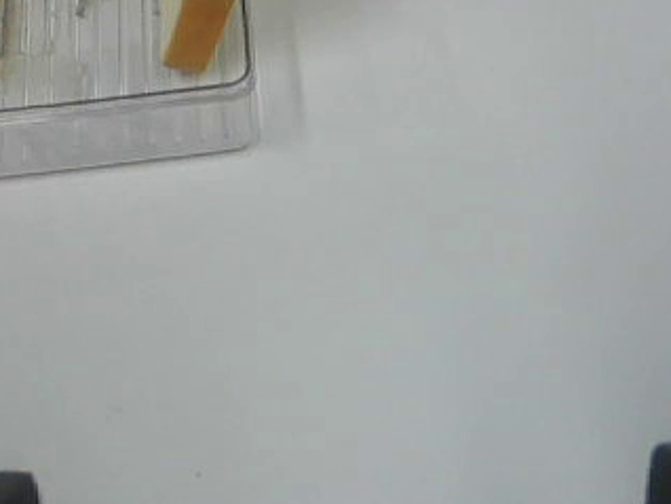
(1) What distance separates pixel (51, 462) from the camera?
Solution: 385 millimeters
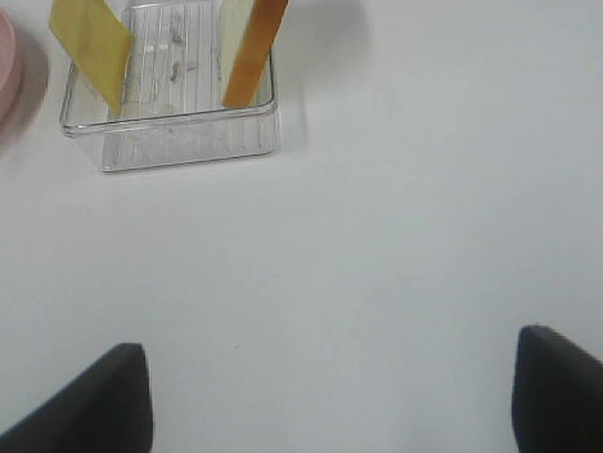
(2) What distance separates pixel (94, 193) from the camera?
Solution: 426 millimeters
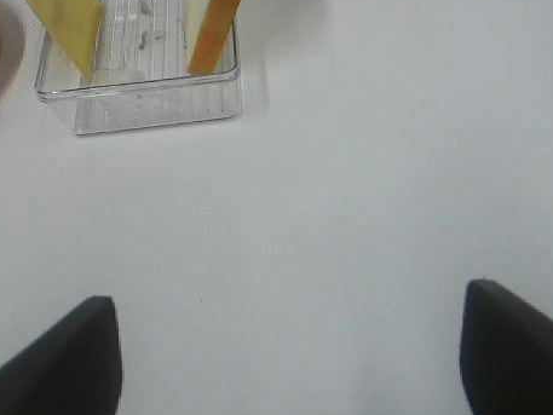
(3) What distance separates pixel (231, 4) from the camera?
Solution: 391 millimeters
